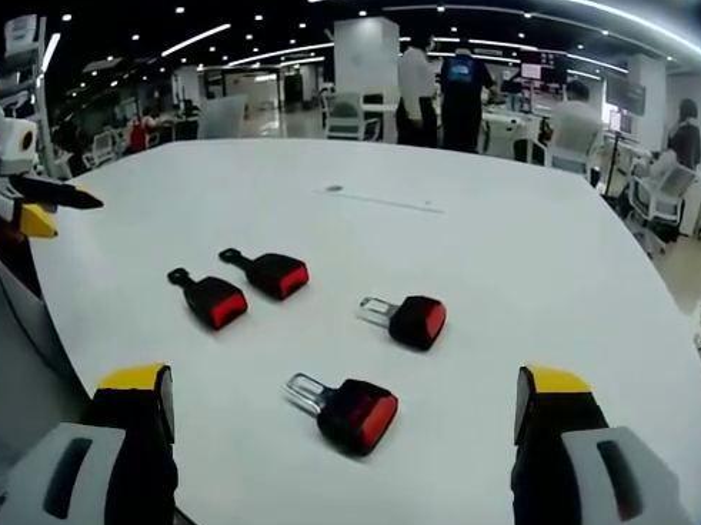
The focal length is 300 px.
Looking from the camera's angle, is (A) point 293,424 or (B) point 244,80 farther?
(B) point 244,80

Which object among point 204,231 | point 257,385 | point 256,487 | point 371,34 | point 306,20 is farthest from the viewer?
point 306,20

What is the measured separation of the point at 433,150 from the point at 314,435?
3.569ft

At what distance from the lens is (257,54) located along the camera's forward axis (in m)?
5.133

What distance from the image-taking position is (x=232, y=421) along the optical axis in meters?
0.212

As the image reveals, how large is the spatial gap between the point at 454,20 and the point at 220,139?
522.8 cm

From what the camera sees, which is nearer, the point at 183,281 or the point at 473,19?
the point at 183,281

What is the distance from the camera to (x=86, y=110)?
3.611 m

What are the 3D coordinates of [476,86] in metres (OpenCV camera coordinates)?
(1.257, -1.675, 2.389)

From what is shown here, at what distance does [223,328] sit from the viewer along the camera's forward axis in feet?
1.007

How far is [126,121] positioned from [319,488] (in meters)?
6.849

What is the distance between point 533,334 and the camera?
28.5 centimetres

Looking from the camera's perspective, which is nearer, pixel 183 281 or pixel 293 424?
pixel 293 424

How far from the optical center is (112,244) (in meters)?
0.473

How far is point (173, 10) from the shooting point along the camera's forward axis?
3.132 meters

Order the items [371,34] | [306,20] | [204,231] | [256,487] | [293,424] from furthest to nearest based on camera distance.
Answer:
[306,20] > [371,34] > [204,231] > [293,424] > [256,487]

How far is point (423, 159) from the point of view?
3.105ft

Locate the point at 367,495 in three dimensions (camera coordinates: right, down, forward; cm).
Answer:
(1.5, 16.4, 16.4)

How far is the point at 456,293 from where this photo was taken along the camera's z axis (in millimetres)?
356

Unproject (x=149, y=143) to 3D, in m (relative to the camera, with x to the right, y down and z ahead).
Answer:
(-3.539, -2.049, 4.151)

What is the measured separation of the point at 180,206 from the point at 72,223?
15.40 inches

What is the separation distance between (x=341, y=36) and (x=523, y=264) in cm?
516.9

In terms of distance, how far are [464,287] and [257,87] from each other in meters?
6.541
